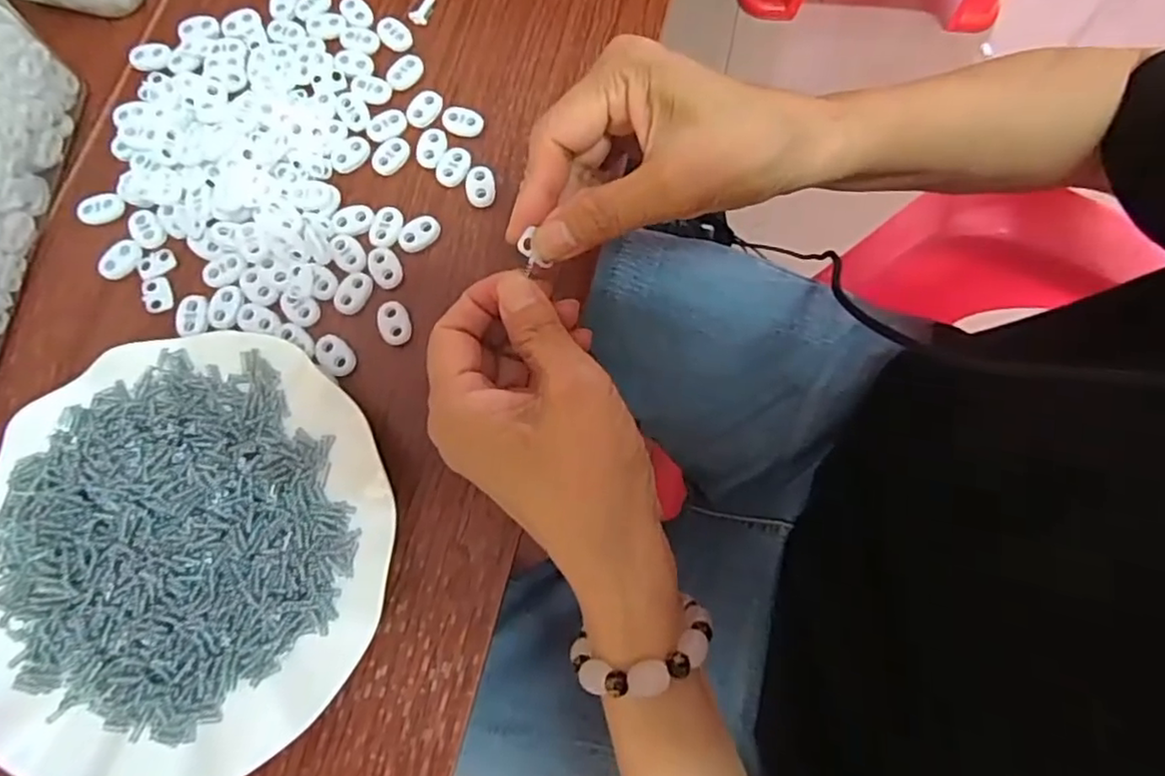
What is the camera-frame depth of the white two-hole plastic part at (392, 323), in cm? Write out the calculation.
Edges: (394, 301), (394, 346)
True span parallel to the image plane ≈ 2.3 cm
Apparent span = 346 − 301 = 45 px
Focal length ≈ 650 px
Distance from the camera = focal length × true span / apparent span = 650 × 2.3 / 45 = 33.2 cm
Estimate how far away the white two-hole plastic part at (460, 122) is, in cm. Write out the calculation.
Edges: (441, 122), (484, 122)
True span parallel to the image plane ≈ 2.4 cm
Apparent span = 484 − 441 = 43 px
Distance from the camera = focal length × true span / apparent span = 650 × 2.4 / 43 = 36.3 cm
